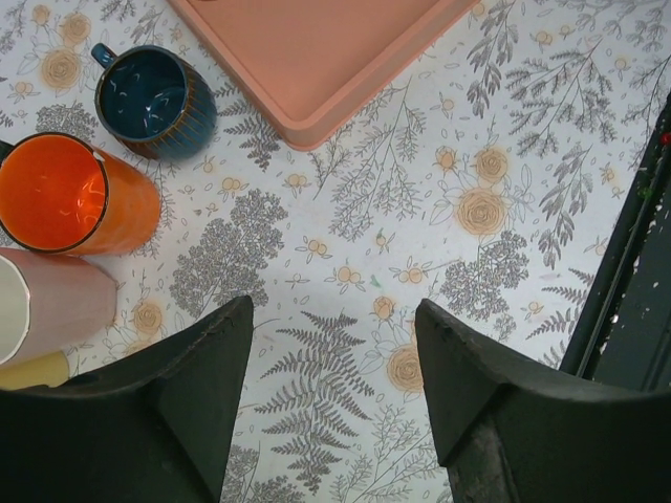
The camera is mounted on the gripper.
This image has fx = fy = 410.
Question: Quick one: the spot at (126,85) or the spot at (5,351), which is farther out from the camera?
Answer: The spot at (126,85).

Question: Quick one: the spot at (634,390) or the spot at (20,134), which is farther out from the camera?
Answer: The spot at (20,134).

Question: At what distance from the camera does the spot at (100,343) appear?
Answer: 0.371 m.

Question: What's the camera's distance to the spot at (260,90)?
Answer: 0.329 m.

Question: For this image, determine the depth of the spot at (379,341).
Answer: 0.351 m.

